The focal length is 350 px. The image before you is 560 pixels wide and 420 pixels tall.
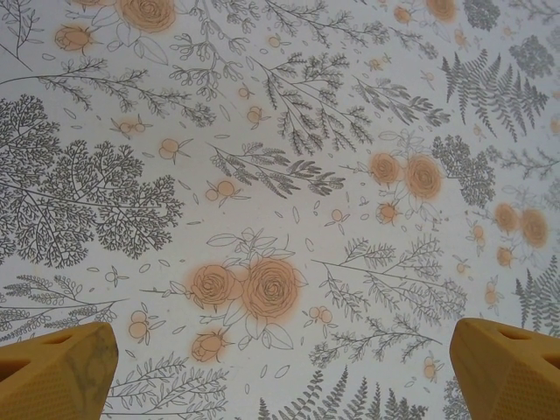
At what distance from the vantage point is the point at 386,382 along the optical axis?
0.265 m

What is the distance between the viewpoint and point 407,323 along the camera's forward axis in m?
0.280

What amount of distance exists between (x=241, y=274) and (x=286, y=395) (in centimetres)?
8.9

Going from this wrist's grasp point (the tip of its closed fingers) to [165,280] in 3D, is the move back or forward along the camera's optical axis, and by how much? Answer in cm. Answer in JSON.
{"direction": "forward", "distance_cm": 12.8}

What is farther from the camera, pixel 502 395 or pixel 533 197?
pixel 533 197

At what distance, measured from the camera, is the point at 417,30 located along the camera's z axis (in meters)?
0.338

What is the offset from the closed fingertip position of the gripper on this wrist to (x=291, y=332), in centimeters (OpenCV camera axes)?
(0.9, 5.3, 15.1)

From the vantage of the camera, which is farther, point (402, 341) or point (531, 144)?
point (531, 144)

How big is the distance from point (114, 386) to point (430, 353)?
238mm

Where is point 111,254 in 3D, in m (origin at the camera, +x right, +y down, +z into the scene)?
(-0.102, 0.027, 0.213)

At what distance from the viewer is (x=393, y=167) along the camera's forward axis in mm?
300

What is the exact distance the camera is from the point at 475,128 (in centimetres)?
34.4

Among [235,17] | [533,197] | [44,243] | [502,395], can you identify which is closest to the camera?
[502,395]

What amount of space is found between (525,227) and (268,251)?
0.908ft

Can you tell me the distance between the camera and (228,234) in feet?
0.789

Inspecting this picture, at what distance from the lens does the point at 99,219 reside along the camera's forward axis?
8.42 inches

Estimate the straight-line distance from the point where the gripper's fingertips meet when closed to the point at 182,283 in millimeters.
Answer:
146

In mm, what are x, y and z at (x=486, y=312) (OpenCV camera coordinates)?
(192, 94, 311)

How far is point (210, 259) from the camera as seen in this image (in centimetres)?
23.3

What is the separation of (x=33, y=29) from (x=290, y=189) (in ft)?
0.652

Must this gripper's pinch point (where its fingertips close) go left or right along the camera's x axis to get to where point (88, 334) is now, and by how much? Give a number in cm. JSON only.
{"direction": "left", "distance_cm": 4.8}

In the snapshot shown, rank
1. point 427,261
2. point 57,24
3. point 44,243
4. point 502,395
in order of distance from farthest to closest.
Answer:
1. point 427,261
2. point 57,24
3. point 44,243
4. point 502,395

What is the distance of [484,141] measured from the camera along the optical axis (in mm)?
346

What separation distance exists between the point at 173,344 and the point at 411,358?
18.7cm

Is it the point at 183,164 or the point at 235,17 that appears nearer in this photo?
the point at 183,164

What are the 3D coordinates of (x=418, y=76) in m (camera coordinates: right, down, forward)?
(0.137, -0.128, 0.328)

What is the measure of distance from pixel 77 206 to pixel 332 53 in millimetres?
234
